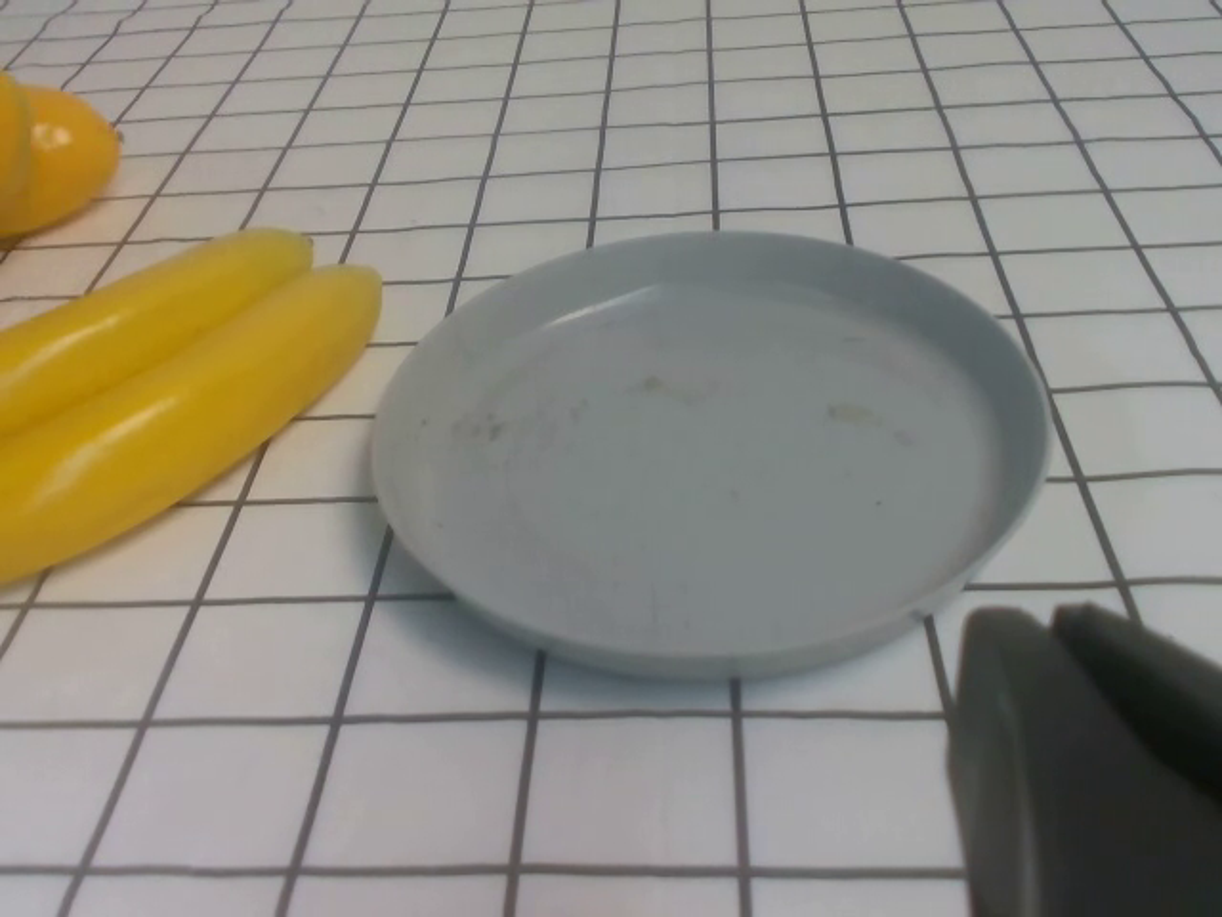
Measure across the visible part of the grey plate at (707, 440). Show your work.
True size ≈ 18.8 cm
Edge pixels: (373, 454), (1045, 454)
Size in the image = 1045 - 373 = 672 px
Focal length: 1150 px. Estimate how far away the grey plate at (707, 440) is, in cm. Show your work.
Depth = focal length × true size / size in the image = 1150 × 18.8 / 672 = 32.2 cm
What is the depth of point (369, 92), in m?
0.58
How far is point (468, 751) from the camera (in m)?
0.28
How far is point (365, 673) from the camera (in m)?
0.30
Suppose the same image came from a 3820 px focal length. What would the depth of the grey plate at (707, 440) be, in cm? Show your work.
Depth = focal length × true size / size in the image = 3820 × 18.8 / 672 = 106.9 cm
